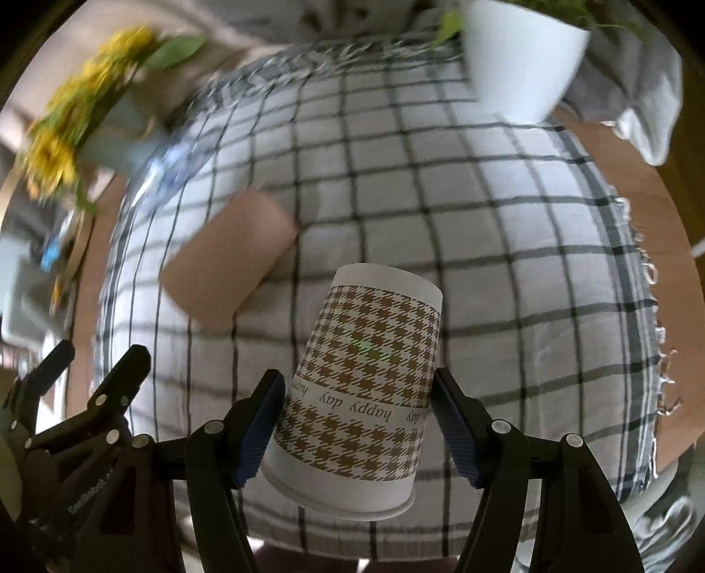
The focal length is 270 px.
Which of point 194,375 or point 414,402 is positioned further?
point 194,375

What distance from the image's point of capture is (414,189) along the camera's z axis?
22.3cm

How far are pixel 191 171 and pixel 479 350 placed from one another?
39.6 cm

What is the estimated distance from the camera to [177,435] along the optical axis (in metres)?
0.211

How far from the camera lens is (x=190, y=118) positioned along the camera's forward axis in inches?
13.32

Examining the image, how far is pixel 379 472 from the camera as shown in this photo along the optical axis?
79 mm

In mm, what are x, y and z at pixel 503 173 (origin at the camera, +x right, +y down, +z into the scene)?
(140, -122, 210)

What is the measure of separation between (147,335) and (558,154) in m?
0.510

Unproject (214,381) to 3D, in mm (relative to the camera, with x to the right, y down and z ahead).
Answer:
(-129, 72, 216)

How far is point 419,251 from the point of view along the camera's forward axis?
0.683 ft

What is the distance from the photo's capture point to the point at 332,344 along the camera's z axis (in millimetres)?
96

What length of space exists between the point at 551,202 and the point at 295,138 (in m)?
0.283

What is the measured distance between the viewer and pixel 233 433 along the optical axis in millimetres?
69

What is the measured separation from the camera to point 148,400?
0.228m

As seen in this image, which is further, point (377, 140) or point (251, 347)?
point (377, 140)

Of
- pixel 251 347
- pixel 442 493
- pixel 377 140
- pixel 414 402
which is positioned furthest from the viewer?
pixel 377 140

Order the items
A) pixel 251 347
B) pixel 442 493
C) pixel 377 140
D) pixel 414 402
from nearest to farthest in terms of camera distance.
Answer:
pixel 414 402, pixel 442 493, pixel 251 347, pixel 377 140

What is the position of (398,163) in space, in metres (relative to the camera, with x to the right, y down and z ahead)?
(0.040, -0.133, 0.233)

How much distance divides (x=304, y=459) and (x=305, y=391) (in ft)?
0.081

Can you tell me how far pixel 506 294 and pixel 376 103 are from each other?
264 mm

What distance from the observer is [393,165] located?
0.767 feet

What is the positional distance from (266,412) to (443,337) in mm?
141

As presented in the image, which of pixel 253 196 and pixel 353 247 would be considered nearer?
pixel 253 196
